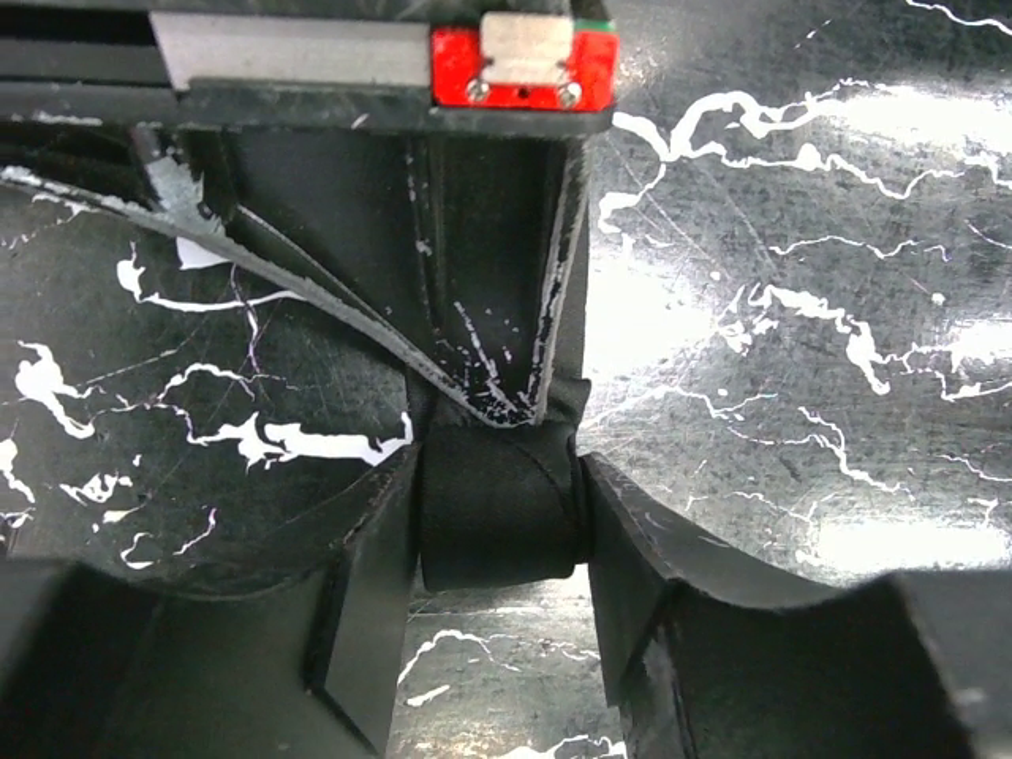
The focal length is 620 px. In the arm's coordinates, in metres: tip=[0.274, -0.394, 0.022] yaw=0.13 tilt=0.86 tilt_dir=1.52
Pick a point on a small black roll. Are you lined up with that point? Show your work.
Small black roll: pixel (495, 498)
Where the gripper would land if it went straight down: (500, 465)
Error right in the picture: about -0.005 m
Error up in the picture: about -0.005 m
Picture right, in the arm's axes = (cos(yaw), sin(yaw)) = (cos(0.13), sin(0.13)) = (0.992, 0.130)
Picture up, in the arm's axes = (-sin(yaw), cos(yaw)) = (-0.130, 0.992)
Move = error right * picture right + error up * picture up = -0.005 * (0.992, 0.130) + (-0.005) * (-0.130, 0.992) = (-0.004, -0.006) m
Goal = tip + move = (0.274, -0.394) + (-0.004, -0.006) = (0.270, -0.400) m
Distance to move = sqrt((-0.004)^2 + (-0.006)^2) = 0.007 m
Lined up (within 0.02 m)? 0.007 < 0.02, so yes
